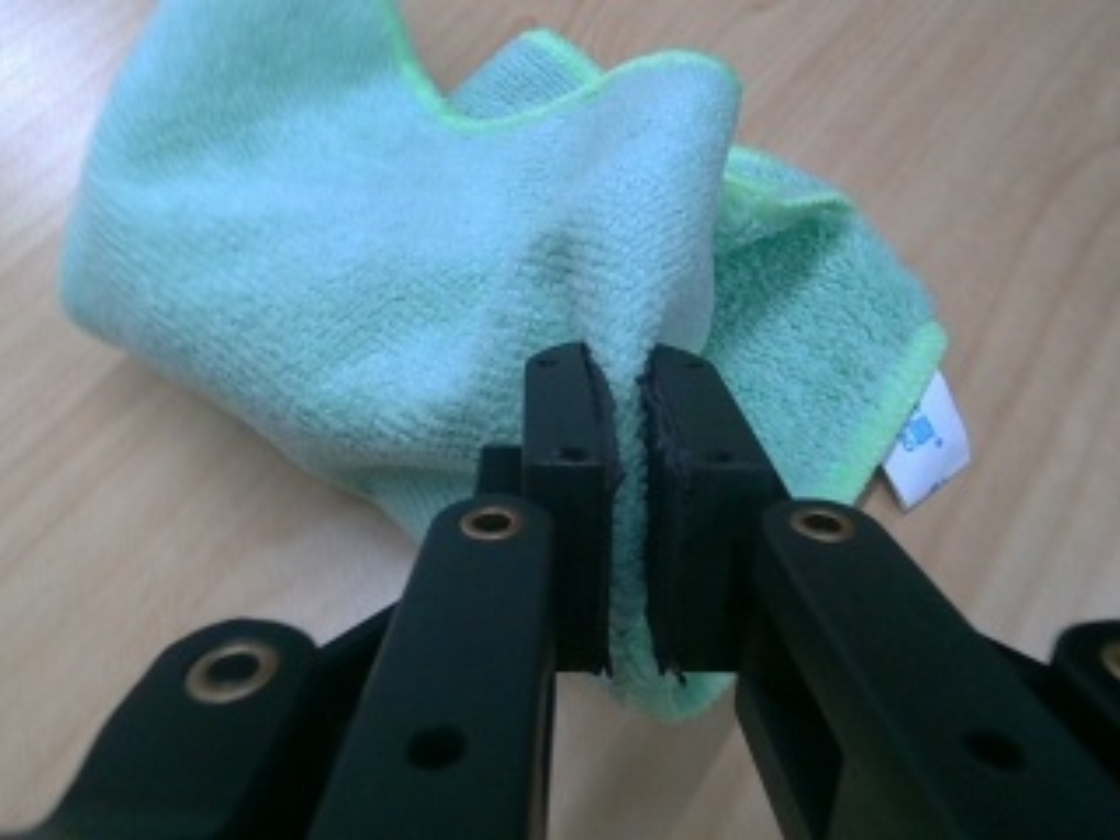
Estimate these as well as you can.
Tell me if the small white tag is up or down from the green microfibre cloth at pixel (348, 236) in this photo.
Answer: down
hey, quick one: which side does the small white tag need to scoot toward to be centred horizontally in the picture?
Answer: left
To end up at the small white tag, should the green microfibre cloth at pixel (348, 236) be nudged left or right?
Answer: right
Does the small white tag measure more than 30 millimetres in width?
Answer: no
